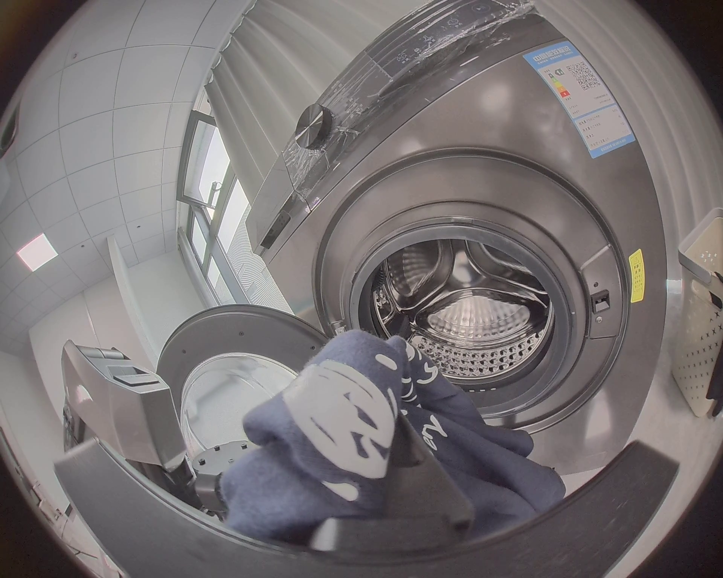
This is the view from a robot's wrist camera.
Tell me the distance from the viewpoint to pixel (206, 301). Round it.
294 centimetres.
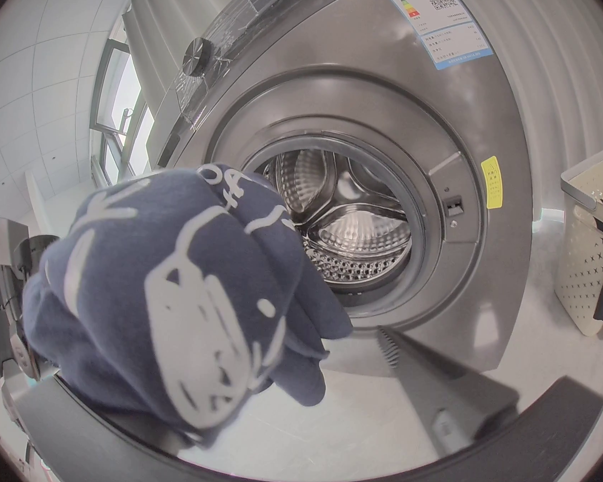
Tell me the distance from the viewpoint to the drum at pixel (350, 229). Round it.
57 centimetres.
